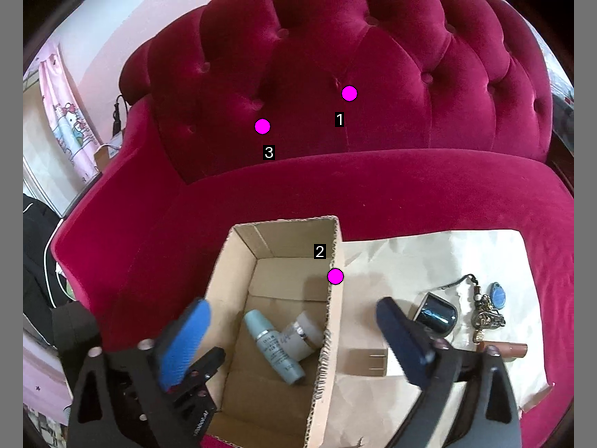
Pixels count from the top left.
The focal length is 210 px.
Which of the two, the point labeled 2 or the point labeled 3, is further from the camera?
the point labeled 3

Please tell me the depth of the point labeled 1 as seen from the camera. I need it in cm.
31.2 cm

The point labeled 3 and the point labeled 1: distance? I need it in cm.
19.2 cm

